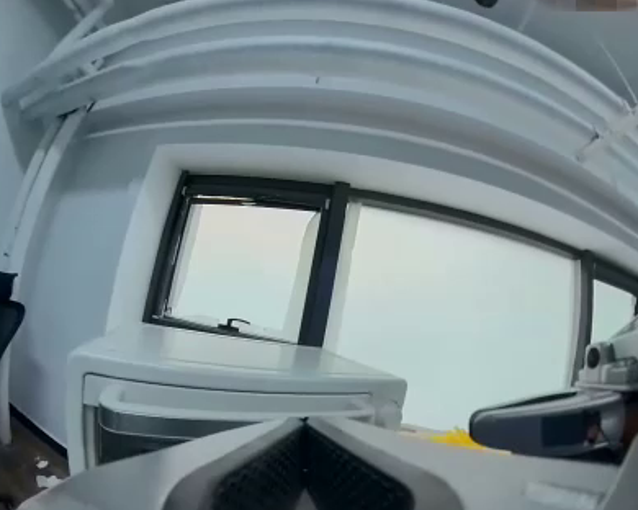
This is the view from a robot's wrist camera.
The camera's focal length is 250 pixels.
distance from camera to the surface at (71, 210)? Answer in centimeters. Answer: 101.2 cm
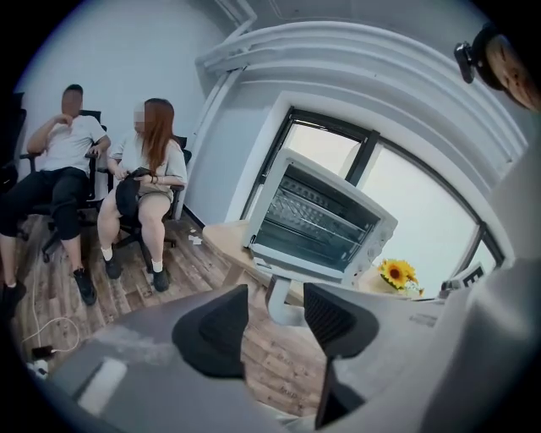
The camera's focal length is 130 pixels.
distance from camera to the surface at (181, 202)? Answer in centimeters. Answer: 142.5 cm
